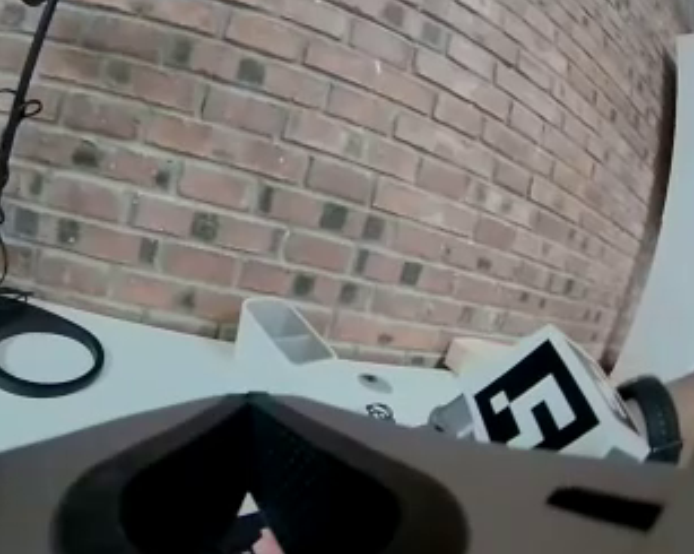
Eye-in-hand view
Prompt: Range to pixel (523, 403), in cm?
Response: 16.9 cm

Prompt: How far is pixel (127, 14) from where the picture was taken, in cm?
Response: 30.7 cm

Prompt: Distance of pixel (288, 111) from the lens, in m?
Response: 0.453 m

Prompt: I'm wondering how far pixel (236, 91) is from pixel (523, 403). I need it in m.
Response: 0.465 m

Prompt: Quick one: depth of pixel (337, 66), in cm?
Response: 46.4 cm

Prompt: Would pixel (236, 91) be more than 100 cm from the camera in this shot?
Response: No

